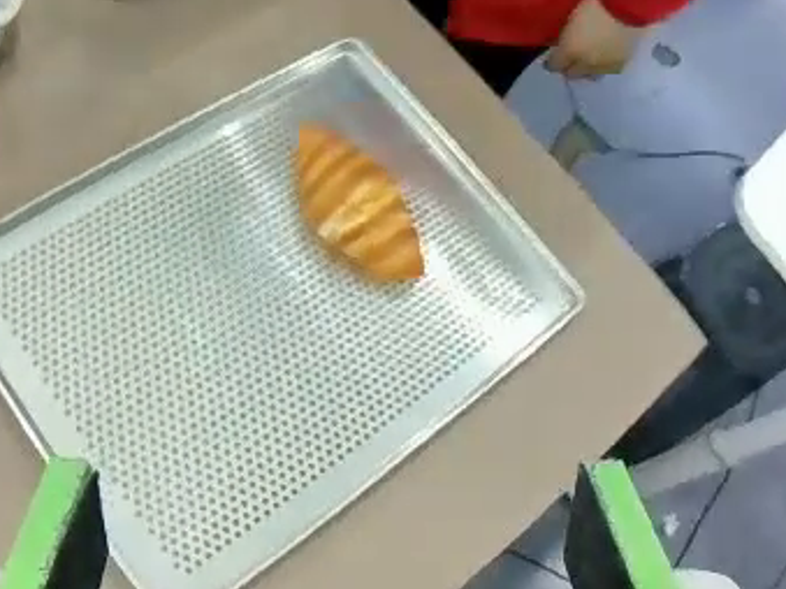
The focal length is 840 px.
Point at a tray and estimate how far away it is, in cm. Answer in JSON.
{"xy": [163, 325], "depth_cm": 58.4}
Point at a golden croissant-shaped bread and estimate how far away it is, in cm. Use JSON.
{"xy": [353, 209], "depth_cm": 61.2}
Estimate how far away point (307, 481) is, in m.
0.558
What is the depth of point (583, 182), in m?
1.864
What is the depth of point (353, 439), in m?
0.579
